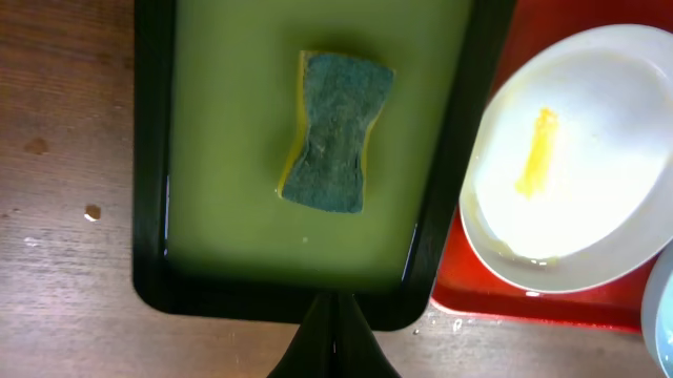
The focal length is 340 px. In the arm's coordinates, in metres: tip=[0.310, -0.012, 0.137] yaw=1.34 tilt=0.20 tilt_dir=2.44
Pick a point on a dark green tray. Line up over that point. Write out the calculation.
Dark green tray: pixel (237, 299)
Where the gripper would land: (318, 191)
Offset right in the image ≈ -0.056 m
Offset up in the image ≈ -0.080 m
Image right, in the arm's axes = (cos(yaw), sin(yaw)) = (cos(1.34), sin(1.34)) = (0.229, 0.973)
Image up, in the arm's axes = (-sin(yaw), cos(yaw)) = (-0.973, 0.229)
Move = offset right × image right + offset up × image up = -0.056 × (0.229, 0.973) + (-0.080) × (-0.973, 0.229) = (0.065, -0.073) m
Target = tip + move = (0.310, -0.012) + (0.065, -0.073) = (0.375, -0.085) m
Distance to move = √(0.065² + (-0.073)²) = 0.098 m
Lined up already (within 0.02 m)? 0.098 ≥ 0.02, so no
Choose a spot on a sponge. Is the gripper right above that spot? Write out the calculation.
Sponge: pixel (344, 85)
Where the gripper would land: (318, 191)
Offset right in the image ≈ 0.014 m
Offset up in the image ≈ 0.062 m
Image right, in the arm's axes = (cos(yaw), sin(yaw)) = (cos(1.34), sin(1.34)) = (0.229, 0.973)
Image up, in the arm's axes = (-sin(yaw), cos(yaw)) = (-0.973, 0.229)
Move = offset right × image right + offset up × image up = 0.014 × (0.229, 0.973) + 0.062 × (-0.973, 0.229) = (-0.057, 0.028) m
Target = tip + move = (0.310, -0.012) + (-0.057, 0.028) = (0.253, 0.016) m
Distance to move = √((-0.057)² + 0.028²) = 0.064 m
Lined up (within 0.02 m)? 0.064 ≥ 0.02, so no
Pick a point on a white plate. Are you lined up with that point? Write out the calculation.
White plate: pixel (566, 194)
Where the gripper would land: (318, 191)
Offset right in the image ≈ 0.188 m
Offset up in the image ≈ -0.013 m
Image right, in the arm's axes = (cos(yaw), sin(yaw)) = (cos(1.34), sin(1.34)) = (0.229, 0.973)
Image up, in the arm's axes = (-sin(yaw), cos(yaw)) = (-0.973, 0.229)
Move = offset right × image right + offset up × image up = 0.188 × (0.229, 0.973) + (-0.013) × (-0.973, 0.229) = (0.056, 0.180) m
Target = tip + move = (0.310, -0.012) + (0.056, 0.180) = (0.366, 0.168) m
Distance to move = √(0.056² + 0.180²) = 0.189 m
Lined up (within 0.02 m)? 0.189 ≥ 0.02, so no
